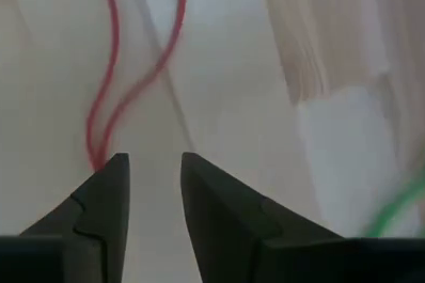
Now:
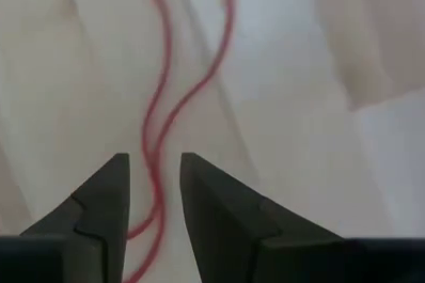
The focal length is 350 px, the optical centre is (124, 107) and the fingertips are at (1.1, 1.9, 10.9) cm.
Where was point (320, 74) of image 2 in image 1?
[266, 68]
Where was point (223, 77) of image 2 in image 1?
[172, 72]
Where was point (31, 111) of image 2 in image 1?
out of view
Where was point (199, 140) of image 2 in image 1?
[144, 135]
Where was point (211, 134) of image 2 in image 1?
[159, 128]
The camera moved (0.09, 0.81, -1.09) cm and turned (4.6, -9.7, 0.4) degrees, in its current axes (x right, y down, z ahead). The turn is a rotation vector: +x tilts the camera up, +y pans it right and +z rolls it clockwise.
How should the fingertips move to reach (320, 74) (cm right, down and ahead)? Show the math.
Same point in image 1: (266, 68)
Lens distortion: small
With the camera's turn undone = (266, 68) rotated by (-4.6, 9.7, -0.4) degrees = (339, 93)
Disparity in x = 339 − 320 = 19 px
Pixels from centre = 339 − 124 = 215 px
Depth = (focal length × move right − pixels from centre × move ahead) / disparity = (350 × 0.09 − 215 × (-1.09)) / 19 = (31.5 − (-234.35)) / 19 = 265.85 / 19 = 14.0 cm
Right of the camera = (x − centre x) × depth / focal length = (320 − 124) × 14.0 / 350 = 7.8 cm
Down from the camera = (y − centre y) × depth / focal length = (74 − 107) × 14.0 / 350 = -1.3 cm
Offset = (right, down, depth) − fingertips = (7.8, -1.3, 14.0) − (1.1, 1.9, 10.9) = (6.7, -3.2, 3.1) cm
If I closed now, would that point be between the fingertips? no
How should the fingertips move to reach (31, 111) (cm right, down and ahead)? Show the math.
Same point in image 1: out of view, so can't triangulate
Estimated depth ≈ 14.7 cm
Right of the camera = (x − centre x) × depth / focal length = (31 − 124) × 14.7 / 350 = -3.9 cm
Down from the camera = (y − centre y) × depth / focal length = (111 − 107) × 14.7 / 350 = 0.2 cm
Offset = (right, down, depth) − fingertips = (-3.9, 0.2, 14.7) − (1.1, 1.9, 10.9) = (-5.0, -1.7, 3.8) cm
If I closed now, would that point be between the fingertips? no
